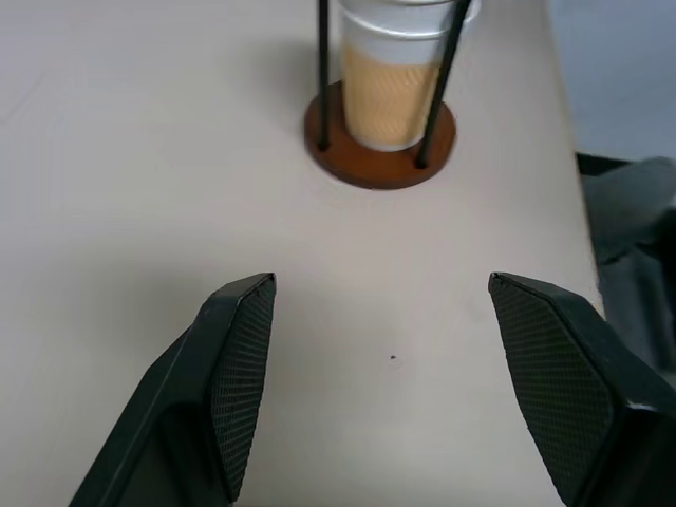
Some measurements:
more distant of the spot at (x=294, y=125) / the spot at (x=224, y=312): The spot at (x=294, y=125)
the spot at (x=594, y=325) depth from viewpoint: 6.9 centimeters
estimated 3D distance, the spot at (x=585, y=339) to the spot at (x=603, y=398): 1.0 centimeters
depth reading for the spot at (x=552, y=409): 7.3 centimeters
Distance (the spot at (x=594, y=325), the spot at (x=526, y=280)): 2.4 centimeters
Euclidean the spot at (x=552, y=409)–the spot at (x=224, y=312): 6.1 centimeters
